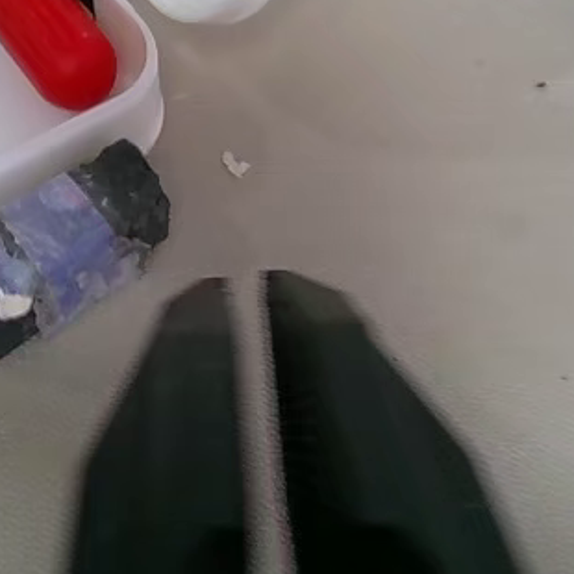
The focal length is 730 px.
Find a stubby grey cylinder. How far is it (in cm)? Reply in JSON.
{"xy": [49, 250], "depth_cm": 10.7}
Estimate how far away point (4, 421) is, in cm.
10.9
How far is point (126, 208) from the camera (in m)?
0.11
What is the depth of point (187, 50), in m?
0.15
